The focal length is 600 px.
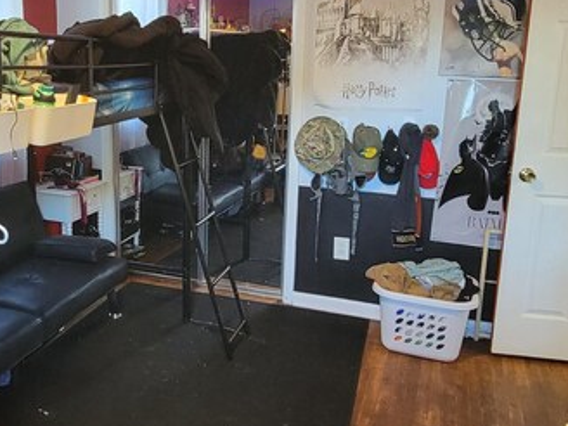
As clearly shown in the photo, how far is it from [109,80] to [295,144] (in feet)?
4.46

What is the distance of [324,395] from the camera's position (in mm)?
2904

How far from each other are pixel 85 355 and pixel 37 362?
244 mm

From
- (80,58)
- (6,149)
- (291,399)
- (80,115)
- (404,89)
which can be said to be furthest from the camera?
(404,89)

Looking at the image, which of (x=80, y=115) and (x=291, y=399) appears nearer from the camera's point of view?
(x=80, y=115)

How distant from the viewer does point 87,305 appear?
300cm

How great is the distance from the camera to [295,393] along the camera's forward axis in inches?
114

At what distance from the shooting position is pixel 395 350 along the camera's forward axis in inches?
134

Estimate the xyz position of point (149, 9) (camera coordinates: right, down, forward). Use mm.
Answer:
(-924, -1407, 3984)

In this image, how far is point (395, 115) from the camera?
3470 mm

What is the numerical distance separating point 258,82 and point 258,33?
0.30m

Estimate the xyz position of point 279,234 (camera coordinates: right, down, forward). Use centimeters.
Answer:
(-5, 17, 493)

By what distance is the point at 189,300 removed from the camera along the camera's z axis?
3570 millimetres

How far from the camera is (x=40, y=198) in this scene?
140 inches

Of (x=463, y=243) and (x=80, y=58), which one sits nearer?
(x=80, y=58)

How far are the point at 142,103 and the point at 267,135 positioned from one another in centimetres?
147

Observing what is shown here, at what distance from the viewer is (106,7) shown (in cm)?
366

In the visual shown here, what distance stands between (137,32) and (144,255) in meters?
2.23

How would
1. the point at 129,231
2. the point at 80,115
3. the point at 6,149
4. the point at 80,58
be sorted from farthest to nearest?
1. the point at 129,231
2. the point at 80,58
3. the point at 80,115
4. the point at 6,149

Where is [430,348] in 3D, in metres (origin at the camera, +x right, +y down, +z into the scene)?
(0.73, 0.70, 3.35)

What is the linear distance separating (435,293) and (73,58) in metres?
2.16

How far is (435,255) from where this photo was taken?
3616 millimetres

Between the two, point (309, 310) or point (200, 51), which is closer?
point (200, 51)
